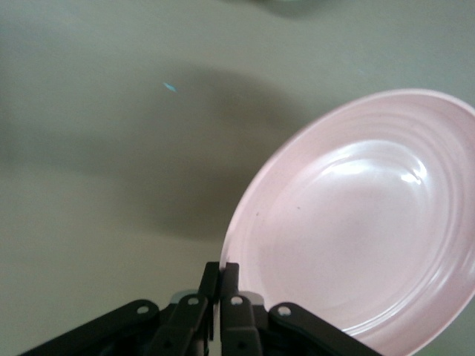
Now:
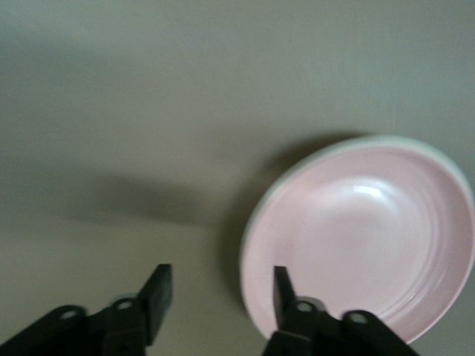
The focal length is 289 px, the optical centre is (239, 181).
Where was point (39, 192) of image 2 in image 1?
[218, 212]
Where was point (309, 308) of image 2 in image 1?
on the gripper
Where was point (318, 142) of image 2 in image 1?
hidden
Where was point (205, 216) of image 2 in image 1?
hidden
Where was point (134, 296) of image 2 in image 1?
on the gripper
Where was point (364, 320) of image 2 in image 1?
on the gripper
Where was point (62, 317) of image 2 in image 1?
on the gripper
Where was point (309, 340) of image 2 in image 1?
on the gripper
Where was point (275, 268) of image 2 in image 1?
on the gripper
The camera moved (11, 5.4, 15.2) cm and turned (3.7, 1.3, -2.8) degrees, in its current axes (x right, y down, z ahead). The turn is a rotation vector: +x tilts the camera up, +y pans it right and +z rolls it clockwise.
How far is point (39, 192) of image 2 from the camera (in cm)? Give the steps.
In image 1: (218, 212)
Lens distortion: small
Corrected for the turn = (218, 212) rotated by (-3.7, -1.3, 2.8) degrees = (209, 230)
Shift in x = 209 − 39 = 170 px
Pixels from centre = 209 − 239 = -30 px
Depth = (focal length × move right − pixels from centre × move ahead) ÷ shift = (289 × 11 − (-30) × 15.2) ÷ 170 = (3179 − (-456)) ÷ 170 = 3635 ÷ 170 = 21.4 cm
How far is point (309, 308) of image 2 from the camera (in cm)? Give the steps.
In image 1: it moves with the camera, so can't triangulate
Estimated depth ≈ 11.3 cm
